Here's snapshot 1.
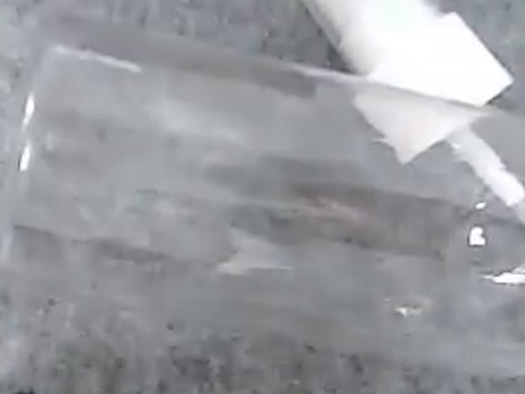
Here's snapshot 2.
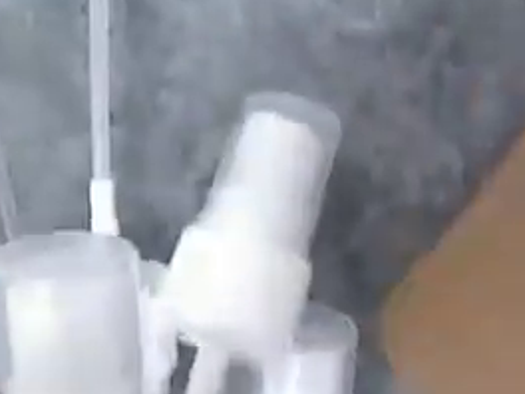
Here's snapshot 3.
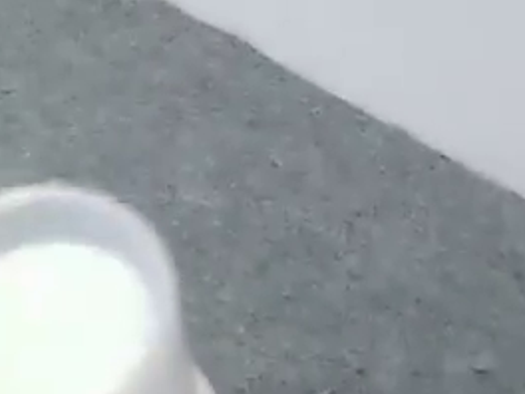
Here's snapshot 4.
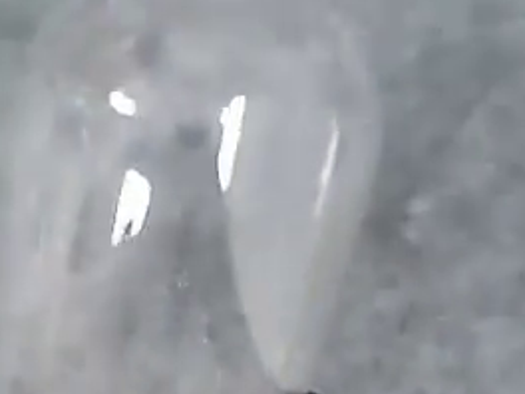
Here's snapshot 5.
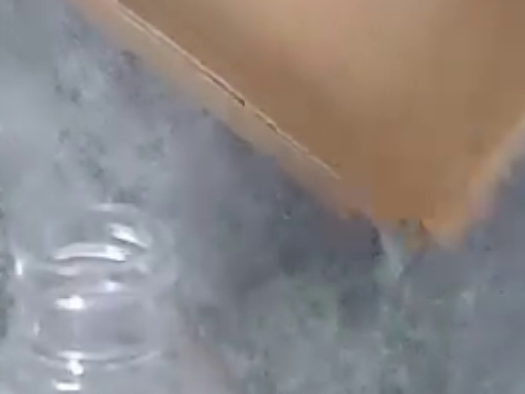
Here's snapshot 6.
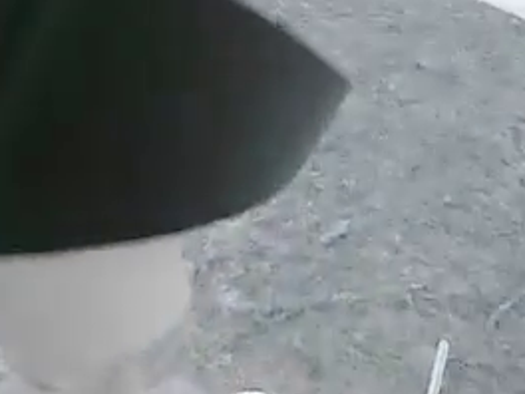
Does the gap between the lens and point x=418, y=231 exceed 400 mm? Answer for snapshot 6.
no
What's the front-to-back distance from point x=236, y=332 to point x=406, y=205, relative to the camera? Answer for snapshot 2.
Point x=406, y=205 is farther by 25 mm.
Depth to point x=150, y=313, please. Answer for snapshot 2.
Maybe 147 mm.
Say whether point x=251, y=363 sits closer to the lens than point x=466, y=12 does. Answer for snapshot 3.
yes
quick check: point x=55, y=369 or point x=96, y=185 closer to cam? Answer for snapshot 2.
That would be point x=55, y=369.
